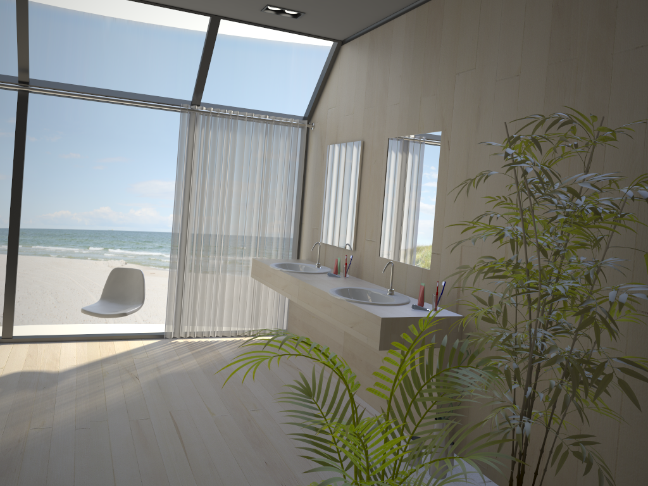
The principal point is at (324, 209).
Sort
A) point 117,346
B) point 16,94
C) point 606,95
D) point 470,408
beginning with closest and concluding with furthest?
point 606,95 → point 470,408 → point 117,346 → point 16,94

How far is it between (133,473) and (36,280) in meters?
12.8

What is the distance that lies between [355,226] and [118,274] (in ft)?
6.55

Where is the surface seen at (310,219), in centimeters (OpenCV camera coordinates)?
(-13, 9, 533)

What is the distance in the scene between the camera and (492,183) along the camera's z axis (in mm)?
3005

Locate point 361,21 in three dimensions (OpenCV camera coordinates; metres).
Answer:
(0.29, -1.45, 4.31)

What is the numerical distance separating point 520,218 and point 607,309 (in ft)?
2.32

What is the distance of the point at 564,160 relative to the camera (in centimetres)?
257

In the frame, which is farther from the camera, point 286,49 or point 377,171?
point 286,49

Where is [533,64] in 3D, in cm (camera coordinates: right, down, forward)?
(104, -72, 278)

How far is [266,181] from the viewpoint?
5277 mm

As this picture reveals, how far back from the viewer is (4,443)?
9.40 ft

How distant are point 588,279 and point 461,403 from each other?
1670 mm

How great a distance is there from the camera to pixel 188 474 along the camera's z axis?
106 inches

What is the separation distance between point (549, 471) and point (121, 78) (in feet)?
46.3

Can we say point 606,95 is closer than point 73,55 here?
Yes

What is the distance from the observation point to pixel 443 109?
3.46 m

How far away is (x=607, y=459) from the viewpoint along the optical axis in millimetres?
2271

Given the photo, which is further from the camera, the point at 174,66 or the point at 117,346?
the point at 174,66

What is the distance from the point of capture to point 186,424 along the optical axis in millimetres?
3265

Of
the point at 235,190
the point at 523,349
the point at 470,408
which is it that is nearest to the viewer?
the point at 523,349

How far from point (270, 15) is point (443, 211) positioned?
83.6 inches

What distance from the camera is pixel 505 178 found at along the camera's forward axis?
2.92m
